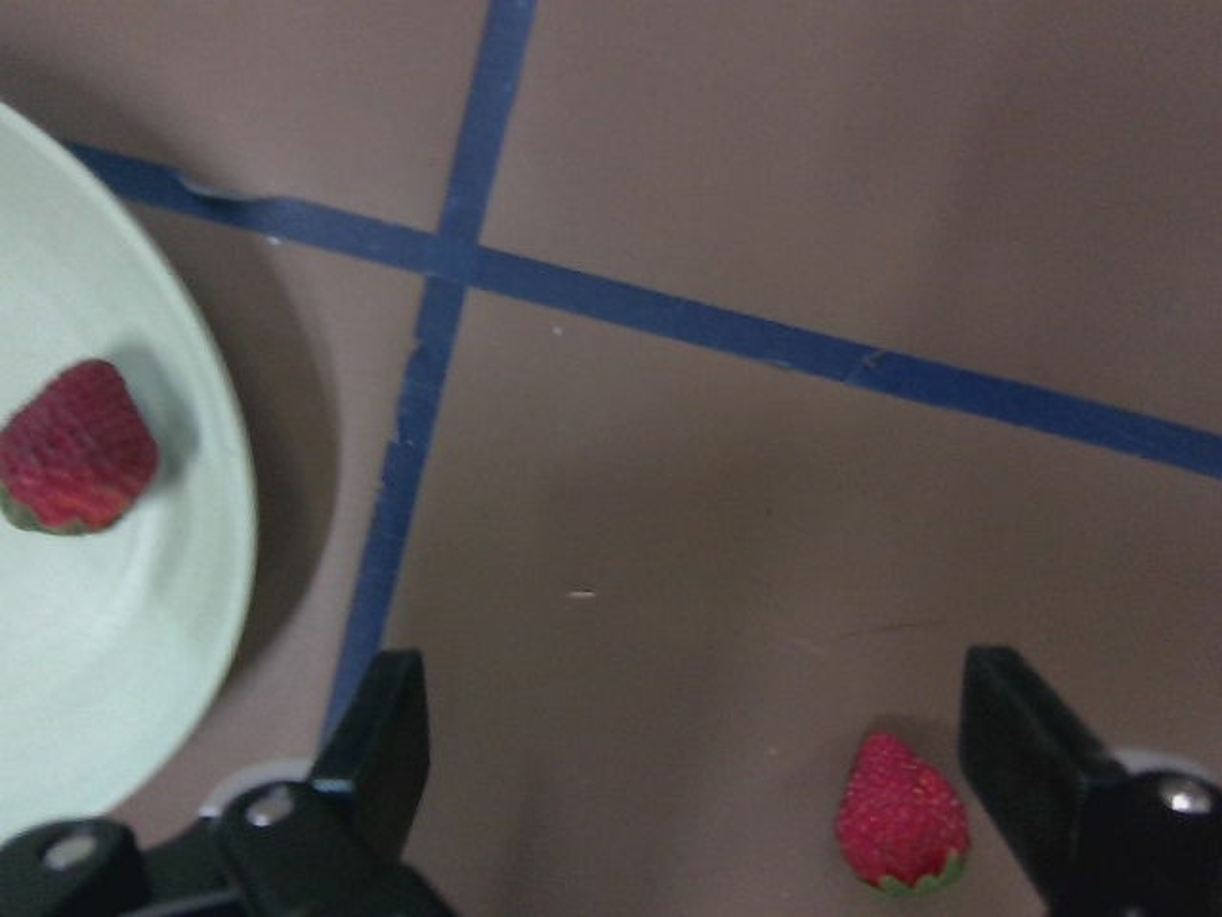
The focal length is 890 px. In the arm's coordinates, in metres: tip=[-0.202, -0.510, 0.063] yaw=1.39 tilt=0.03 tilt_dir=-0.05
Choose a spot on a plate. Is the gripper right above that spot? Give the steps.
Plate: at (121, 619)
Where the gripper would land: (678, 554)
Gap right in the picture ≈ -0.136 m
Gap up in the picture ≈ -0.013 m
Picture right, in the arm's axes = (cos(yaw), sin(yaw)) = (cos(1.39), sin(1.39)) = (0.180, 0.984)
Picture up, in the arm's axes = (-sin(yaw), cos(yaw)) = (-0.984, 0.180)
Move = gap right * picture right + gap up * picture up = -0.136 * (0.180, 0.984) + (-0.013) * (-0.984, 0.180) = (-0.012, -0.136) m
Goal = tip + move = (-0.202, -0.510) + (-0.012, -0.136) = (-0.214, -0.646) m
Length of the move = sqrt((-0.012)^2 + (-0.136)^2) = 0.137 m
Lined up (within 0.02 m)? 0.137 >= 0.02, so no
